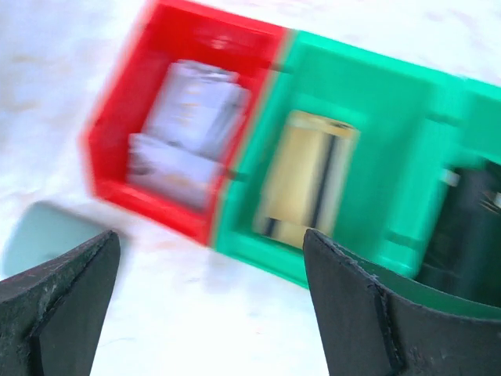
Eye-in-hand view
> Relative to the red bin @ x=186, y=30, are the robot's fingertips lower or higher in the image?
lower
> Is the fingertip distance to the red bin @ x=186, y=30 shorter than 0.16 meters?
no
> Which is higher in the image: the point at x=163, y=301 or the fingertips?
the fingertips
